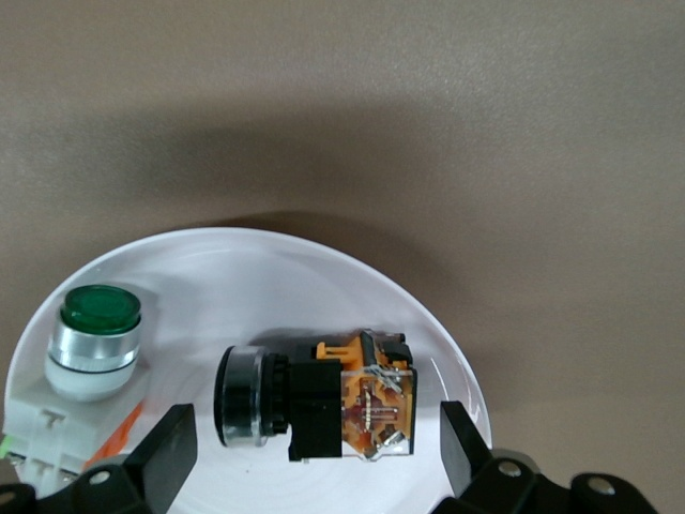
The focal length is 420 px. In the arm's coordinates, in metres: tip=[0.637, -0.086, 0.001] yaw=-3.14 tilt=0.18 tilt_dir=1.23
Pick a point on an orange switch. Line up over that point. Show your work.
Orange switch: pixel (316, 402)
Where the gripper would land: (317, 409)
Offset right in the picture ≈ 0.002 m
Offset up in the picture ≈ 0.017 m
Picture right, in the arm's axes = (cos(yaw), sin(yaw)) = (cos(-3.14), sin(-3.14)) = (-1.000, -0.002)
Picture up, in the arm's axes = (-sin(yaw), cos(yaw)) = (0.002, -1.000)
Move = offset right × picture right + offset up × picture up = 0.002 × (-1.000, -0.002) + 0.017 × (0.002, -1.000) = (-0.002, -0.017) m
New position = tip + move = (0.637, -0.086) + (-0.002, -0.017) = (0.635, -0.103) m
Distance to move = √((-0.002)² + (-0.017)²) = 0.017 m
Lined up before the move (within 0.02 m)? 0.017 < 0.02, so yes
